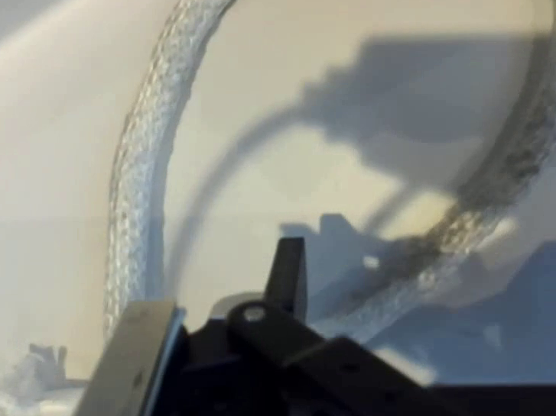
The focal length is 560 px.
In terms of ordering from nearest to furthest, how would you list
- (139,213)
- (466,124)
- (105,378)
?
(105,378) → (466,124) → (139,213)

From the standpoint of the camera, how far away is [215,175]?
21.0 cm

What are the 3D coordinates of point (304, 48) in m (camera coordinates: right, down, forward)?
(0.009, -0.056, 0.195)

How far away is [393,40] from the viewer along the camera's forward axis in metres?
0.186

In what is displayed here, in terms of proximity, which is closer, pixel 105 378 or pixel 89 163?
pixel 105 378

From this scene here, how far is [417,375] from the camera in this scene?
20.0cm

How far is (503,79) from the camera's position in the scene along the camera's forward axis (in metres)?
0.178

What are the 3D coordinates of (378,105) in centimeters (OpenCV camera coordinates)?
(3.5, -3.6, 19.1)

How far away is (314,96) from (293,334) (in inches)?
4.31

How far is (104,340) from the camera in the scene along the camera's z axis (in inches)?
9.01

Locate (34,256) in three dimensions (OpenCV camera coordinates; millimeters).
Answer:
(-93, 19, 234)

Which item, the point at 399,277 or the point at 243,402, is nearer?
the point at 243,402

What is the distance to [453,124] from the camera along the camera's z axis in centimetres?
18.4

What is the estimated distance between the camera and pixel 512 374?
0.191 m

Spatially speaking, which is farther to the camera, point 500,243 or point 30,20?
point 30,20

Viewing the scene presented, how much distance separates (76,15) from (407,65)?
0.397 feet

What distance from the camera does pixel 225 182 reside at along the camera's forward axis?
210 mm

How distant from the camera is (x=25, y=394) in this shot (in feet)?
0.803

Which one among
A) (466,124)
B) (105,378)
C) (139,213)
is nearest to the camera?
(105,378)

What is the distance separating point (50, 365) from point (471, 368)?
6.47 inches

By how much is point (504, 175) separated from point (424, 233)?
0.111ft

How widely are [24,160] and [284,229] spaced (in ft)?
0.339

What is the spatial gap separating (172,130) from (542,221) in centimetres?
13.5
